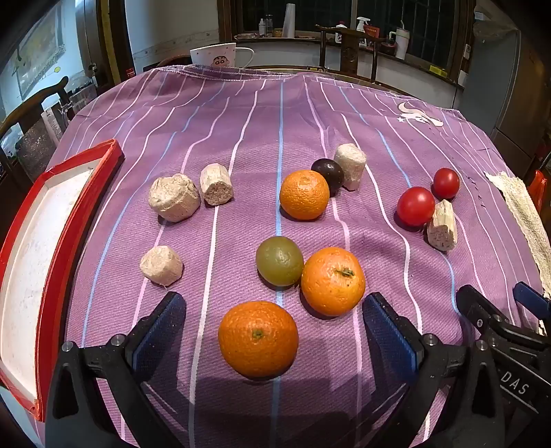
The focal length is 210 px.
Comparing the point at (417, 286) with the point at (342, 390), the object at greater depth is the point at (417, 286).
The image puts the point at (117, 305) at a depth of 104 mm.
Comparing the point at (229, 107) with the point at (232, 56), the nearer to the camera is the point at (229, 107).
Judging by eye, the point at (446, 181) is 153 mm from the camera.
Between the point at (232, 56) and the point at (342, 390), the distance is 533 mm.
The camera sees the point at (419, 220) at a depth of 129 mm.
The 3D distance between the point at (419, 220) and the point at (117, 305) comes to 218 mm.
